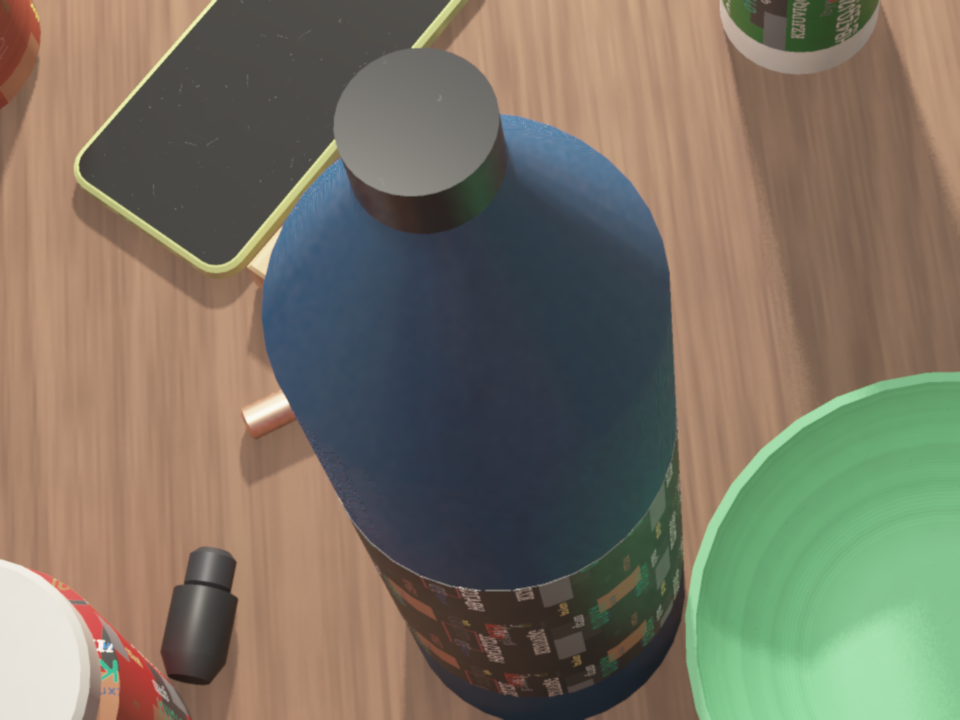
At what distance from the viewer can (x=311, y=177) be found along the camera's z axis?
2.365ft

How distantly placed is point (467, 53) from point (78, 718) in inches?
11.71

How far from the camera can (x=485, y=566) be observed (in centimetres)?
48.7

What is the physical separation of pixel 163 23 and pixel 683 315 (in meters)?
0.218

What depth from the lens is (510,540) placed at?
1.541 ft

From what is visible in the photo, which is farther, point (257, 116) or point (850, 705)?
point (257, 116)

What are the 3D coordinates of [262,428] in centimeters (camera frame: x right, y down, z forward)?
(-7.1, 2.2, 68.7)

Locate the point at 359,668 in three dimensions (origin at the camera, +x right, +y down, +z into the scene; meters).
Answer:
(-0.038, 0.097, 0.663)

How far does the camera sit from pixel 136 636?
67.4 cm

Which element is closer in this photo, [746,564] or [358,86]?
[358,86]

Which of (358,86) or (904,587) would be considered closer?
(358,86)

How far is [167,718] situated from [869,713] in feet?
0.688

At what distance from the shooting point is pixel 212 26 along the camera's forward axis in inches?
29.35

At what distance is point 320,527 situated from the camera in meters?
0.681

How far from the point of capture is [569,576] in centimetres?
50.7

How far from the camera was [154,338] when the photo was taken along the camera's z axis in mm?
712

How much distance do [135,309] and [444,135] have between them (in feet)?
1.175
